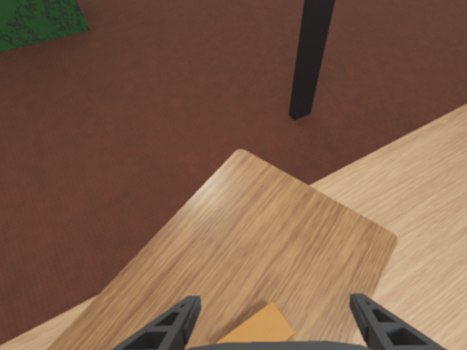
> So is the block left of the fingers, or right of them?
left
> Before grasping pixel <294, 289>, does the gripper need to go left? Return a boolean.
false
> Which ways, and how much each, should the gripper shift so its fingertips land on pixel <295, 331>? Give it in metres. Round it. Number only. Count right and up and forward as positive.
(0.03, -0.21, 0.26)
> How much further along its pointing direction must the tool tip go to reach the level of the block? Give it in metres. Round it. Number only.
0.24
